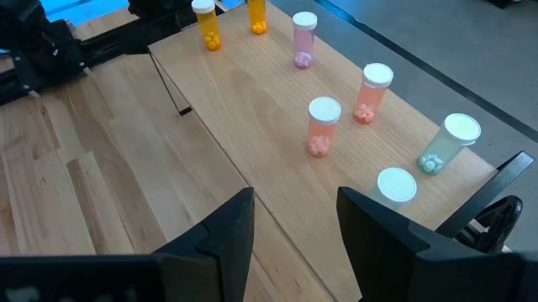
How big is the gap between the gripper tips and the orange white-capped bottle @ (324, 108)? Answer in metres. Something like 0.131 m.
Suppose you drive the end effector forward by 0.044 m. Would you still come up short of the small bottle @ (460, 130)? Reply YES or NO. YES
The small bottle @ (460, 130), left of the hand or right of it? For the small bottle @ (460, 130), it's right.
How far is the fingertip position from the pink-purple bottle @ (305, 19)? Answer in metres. It's 0.245 m.
